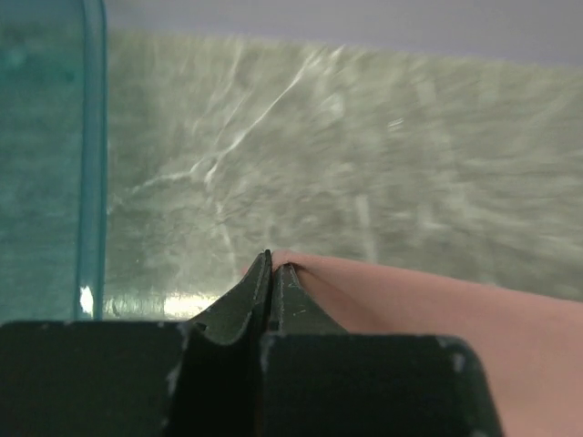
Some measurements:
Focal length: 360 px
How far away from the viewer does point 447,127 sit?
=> about 36.6 centimetres
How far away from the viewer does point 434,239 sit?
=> about 33.0 centimetres
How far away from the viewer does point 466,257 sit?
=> about 32.9 centimetres
